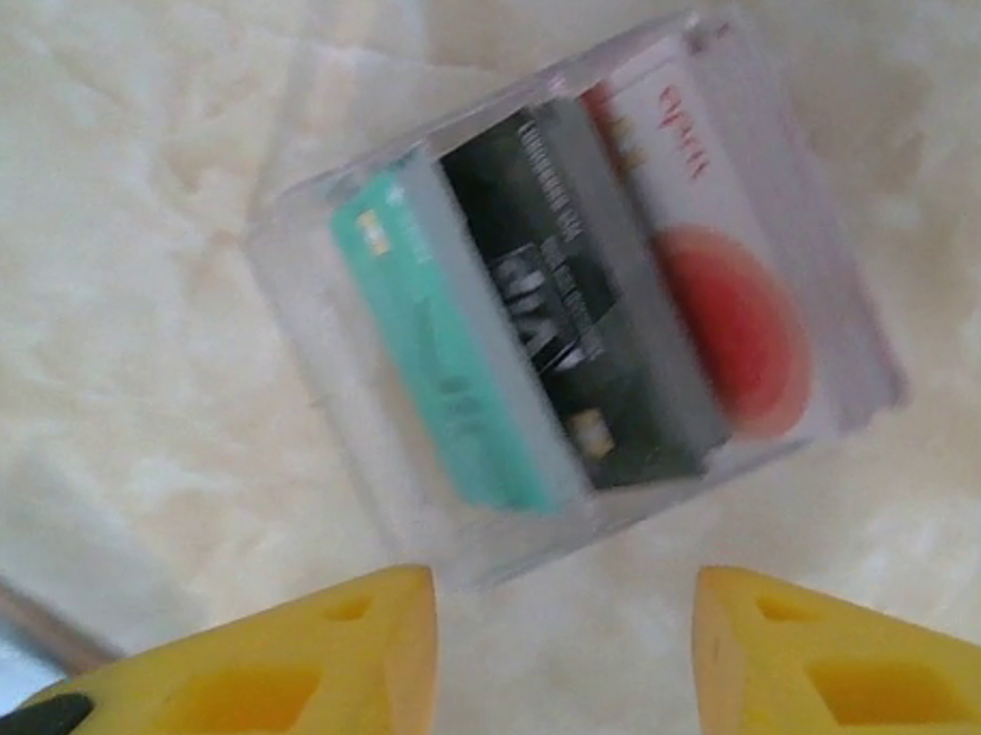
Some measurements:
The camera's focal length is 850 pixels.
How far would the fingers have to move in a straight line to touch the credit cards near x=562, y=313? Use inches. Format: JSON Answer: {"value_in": 4.2}
